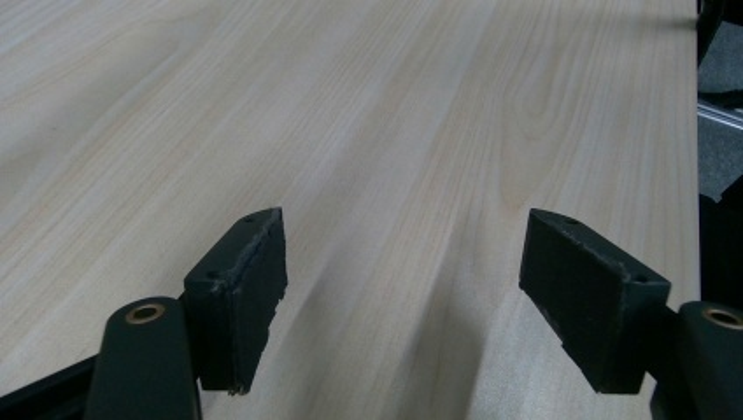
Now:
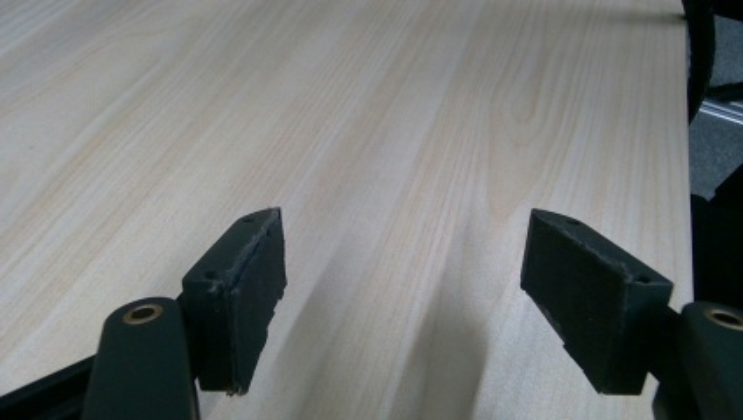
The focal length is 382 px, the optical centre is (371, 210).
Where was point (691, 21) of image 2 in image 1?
[702, 22]
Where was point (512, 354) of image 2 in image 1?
[522, 339]
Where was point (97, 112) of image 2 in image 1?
[118, 96]
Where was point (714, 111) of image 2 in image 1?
[719, 117]
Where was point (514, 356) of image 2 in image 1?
[524, 341]
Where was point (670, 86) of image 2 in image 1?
[680, 85]
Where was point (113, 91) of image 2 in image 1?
[133, 76]
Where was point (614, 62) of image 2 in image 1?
[625, 60]
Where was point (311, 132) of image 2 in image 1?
[327, 120]
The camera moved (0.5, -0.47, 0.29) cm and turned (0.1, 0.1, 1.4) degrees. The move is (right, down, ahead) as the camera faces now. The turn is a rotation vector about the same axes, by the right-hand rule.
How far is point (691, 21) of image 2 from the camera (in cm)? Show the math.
Same point in image 1: (702, 22)
Lens distortion: small
Without the rotation = (702, 22) rotated by (-0.1, -0.1, -1.4) degrees = (696, 15)
Disparity in y = 15 - 21 = -6 px, too small to triangulate
Depth by eye ≈ 21.1 cm
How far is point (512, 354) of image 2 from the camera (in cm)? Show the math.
Same point in image 1: (522, 339)
Lens distortion: small
Without the rotation = (522, 339) rotated by (-0.1, -0.1, -1.4) degrees = (524, 336)
Disparity in y = 336 - 354 = -18 px
Pixels from centre = 336 - 210 = 126 px
Depth = (focal length * move down - pixels from centre * move ahead) / disparity = (382 * (-0.47) - 126 * 0.29) / (-18) = (-179.54 - 36.54) / (-18) = -216.08 / (-18) = 12.0 cm
